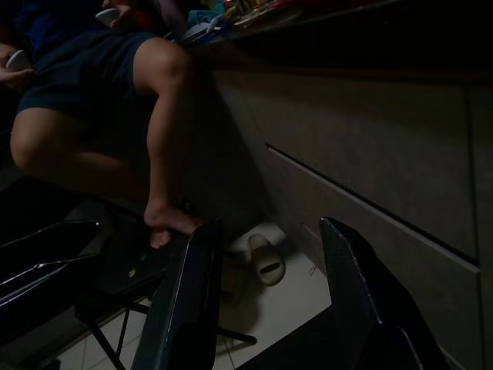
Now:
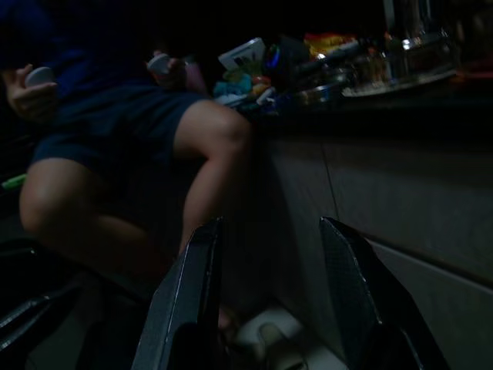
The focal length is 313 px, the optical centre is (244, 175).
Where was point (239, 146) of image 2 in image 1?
[180, 80]
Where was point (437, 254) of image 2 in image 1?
[309, 163]
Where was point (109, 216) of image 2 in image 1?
[87, 152]
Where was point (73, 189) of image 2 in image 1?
[48, 133]
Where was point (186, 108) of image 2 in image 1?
[136, 49]
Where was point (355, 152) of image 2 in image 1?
[247, 78]
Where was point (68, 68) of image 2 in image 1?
[35, 22]
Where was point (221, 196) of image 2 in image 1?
[172, 127]
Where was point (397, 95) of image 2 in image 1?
[257, 23]
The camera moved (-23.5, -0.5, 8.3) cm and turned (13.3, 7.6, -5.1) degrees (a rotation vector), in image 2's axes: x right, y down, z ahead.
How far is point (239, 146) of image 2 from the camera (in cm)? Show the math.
Match in image 1: (180, 80)
Lens distortion: small
With the camera's turn undone = (180, 80) rotated by (-13.3, -7.6, 5.1) degrees = (145, 146)
Parallax in x = 145 − 239 = -94 px
Pixels from centre = 145 − 244 = -99 px
Depth = (focal length × move right − pixels from centre × move ahead) / parallax = (313 × (-23.5) − (-99) × 8.3) / (-94) = (-7355.5 − (-821.7)) / (-94) = -6533.8 / (-94) = 69.5 cm
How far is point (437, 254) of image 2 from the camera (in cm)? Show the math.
Match in image 1: (309, 163)
Lens distortion: small
With the camera's turn undone = (309, 163) rotated by (-13.3, -7.6, 5.1) degrees = (265, 240)
Parallax in x = 265 − 437 = -172 px
Pixels from centre = 265 − 244 = 21 px
Depth = (focal length × move right − pixels from centre × move ahead) / parallax = (313 × (-23.5) − 21 × 8.3) / (-172) = (-7355.5 − 174.3) / (-172) = -7529.8 / (-172) = 43.8 cm
